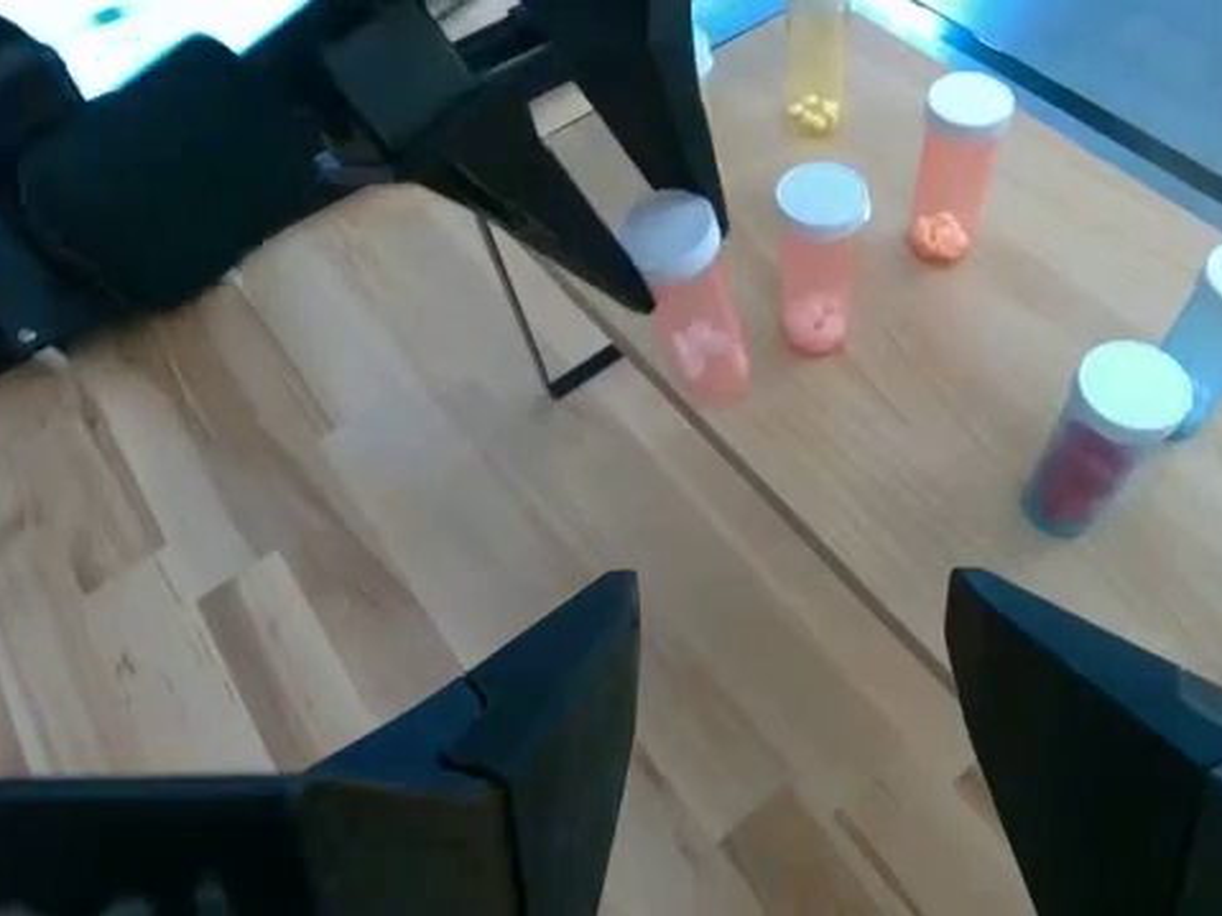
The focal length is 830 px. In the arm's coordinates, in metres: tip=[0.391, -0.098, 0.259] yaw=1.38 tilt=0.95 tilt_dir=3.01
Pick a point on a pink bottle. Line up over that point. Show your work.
Pink bottle: at (697, 322)
Going straight down, the gripper lands at: (808, 871)
Offset right in the picture ≈ -0.027 m
Offset up in the picture ≈ 0.117 m
Picture right, in the arm's axes = (cos(yaw), sin(yaw)) = (cos(1.38), sin(1.38)) = (0.190, 0.982)
Picture up, in the arm's axes = (-sin(yaw), cos(yaw)) = (-0.982, 0.190)
Move = offset right · picture right + offset up · picture up = -0.027 · (0.190, 0.982) + 0.117 · (-0.982, 0.190) = (-0.120, -0.004) m
New position = tip + move = (0.391, -0.098) + (-0.120, -0.004) = (0.271, -0.102) m
Distance to move = √((-0.120)² + (-0.004)²) = 0.120 m
Lined up before moving (within 0.02 m)? 0.120 ≥ 0.02, so no
